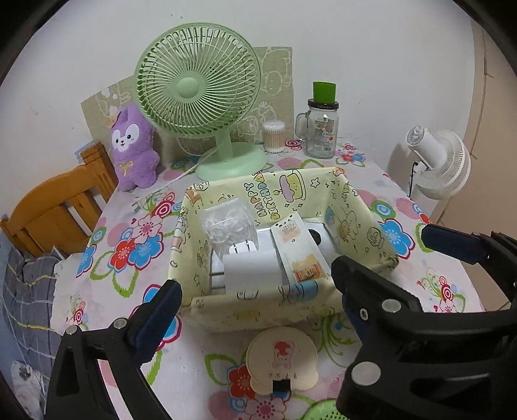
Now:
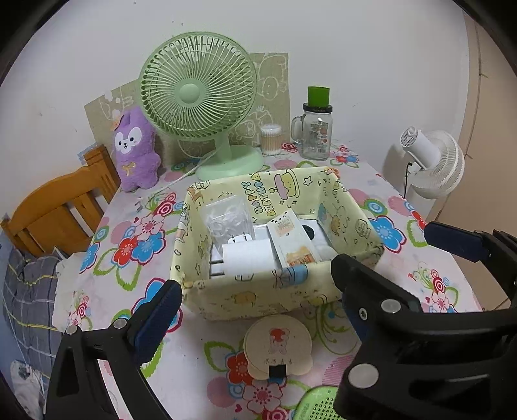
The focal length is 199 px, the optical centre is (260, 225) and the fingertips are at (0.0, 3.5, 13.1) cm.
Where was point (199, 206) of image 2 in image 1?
[198, 210]
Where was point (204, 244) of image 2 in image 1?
[203, 250]
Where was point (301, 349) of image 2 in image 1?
[307, 363]
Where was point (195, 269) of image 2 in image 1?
[193, 280]
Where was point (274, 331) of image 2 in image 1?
[278, 344]
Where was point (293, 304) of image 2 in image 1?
[299, 318]
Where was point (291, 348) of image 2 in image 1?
[296, 362]
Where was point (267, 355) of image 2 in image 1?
[270, 370]
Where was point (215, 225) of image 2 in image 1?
[215, 231]
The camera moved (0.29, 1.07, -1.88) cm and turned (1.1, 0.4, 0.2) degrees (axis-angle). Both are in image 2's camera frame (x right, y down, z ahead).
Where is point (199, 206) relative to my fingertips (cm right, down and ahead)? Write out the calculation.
In image 1: (198, 210)
Lens distortion: small
With the camera's turn undone = (198, 210) rotated by (-1.1, -0.4, -0.2) degrees = (197, 214)
Parallax in y = 214 − 206 = 8 px, too small to triangulate
Depth ≈ 25.7 cm
Right of the camera ≈ -8.2 cm
Down from the camera ≈ -2.5 cm
From the fingertips = (right, down, depth) − fingertips = (-8.2, -2.5, 25.7) − (0.0, 3.5, 13.1) = (-8.2, -6.0, 12.6) cm
Between the fingers? no
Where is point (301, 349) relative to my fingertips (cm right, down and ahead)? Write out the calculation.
In image 1: (307, 363)
Lens distortion: too large to triangulate
Depth ≈ 18.1 cm
Right of the camera ≈ 4.5 cm
Down from the camera ≈ 13.3 cm
From the fingertips = (right, down, depth) − fingertips = (4.5, 13.3, 18.1) − (0.0, 3.5, 13.1) = (4.5, 9.8, 5.0) cm
Between the fingers? no
